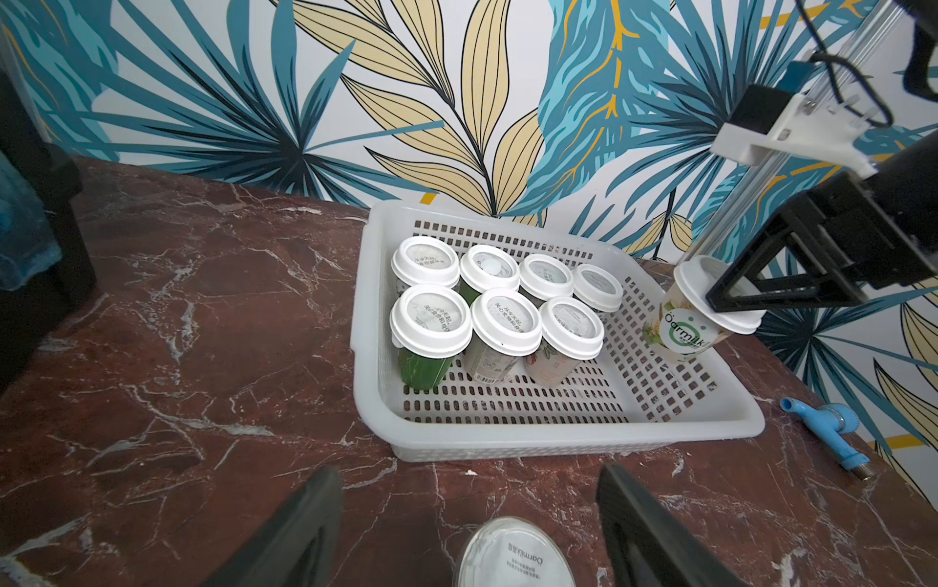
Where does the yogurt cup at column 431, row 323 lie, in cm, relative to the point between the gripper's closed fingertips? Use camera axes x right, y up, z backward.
-3.2, 2.5, -19.0
